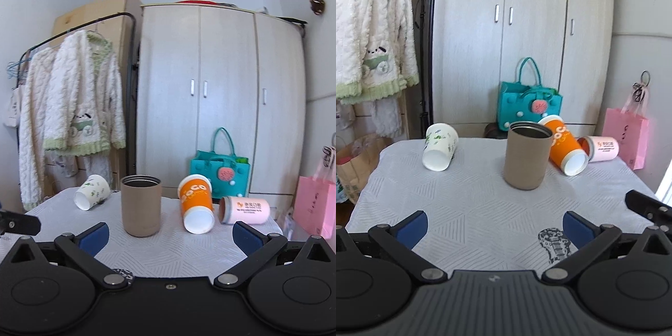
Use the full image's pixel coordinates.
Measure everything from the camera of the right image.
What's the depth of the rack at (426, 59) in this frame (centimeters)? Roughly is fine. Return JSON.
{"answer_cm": 91}
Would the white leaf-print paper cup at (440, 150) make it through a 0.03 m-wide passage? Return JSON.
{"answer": false}
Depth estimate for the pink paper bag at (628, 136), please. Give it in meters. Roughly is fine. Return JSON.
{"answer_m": 0.93}
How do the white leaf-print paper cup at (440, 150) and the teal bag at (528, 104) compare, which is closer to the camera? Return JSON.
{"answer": "white leaf-print paper cup"}
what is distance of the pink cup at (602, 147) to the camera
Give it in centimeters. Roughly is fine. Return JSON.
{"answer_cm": 46}
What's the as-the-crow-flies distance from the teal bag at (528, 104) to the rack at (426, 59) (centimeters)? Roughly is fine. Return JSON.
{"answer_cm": 54}
